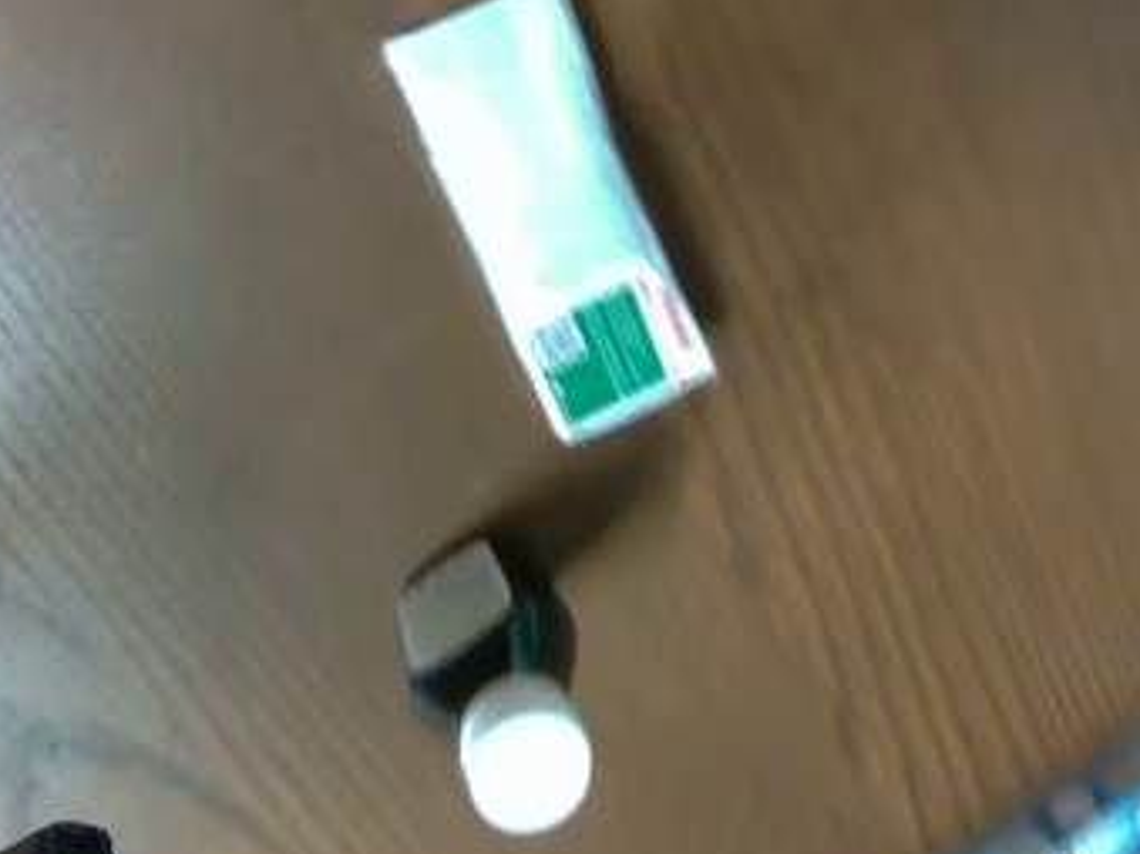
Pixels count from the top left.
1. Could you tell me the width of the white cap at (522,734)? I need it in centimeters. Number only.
3.1
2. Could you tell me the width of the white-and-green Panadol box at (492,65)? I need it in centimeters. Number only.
4.8
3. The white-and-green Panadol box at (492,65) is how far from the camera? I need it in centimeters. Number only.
29.5
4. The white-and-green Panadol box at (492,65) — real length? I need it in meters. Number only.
0.124
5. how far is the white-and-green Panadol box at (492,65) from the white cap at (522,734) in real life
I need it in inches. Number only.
7.0
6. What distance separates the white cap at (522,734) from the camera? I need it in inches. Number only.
10.3
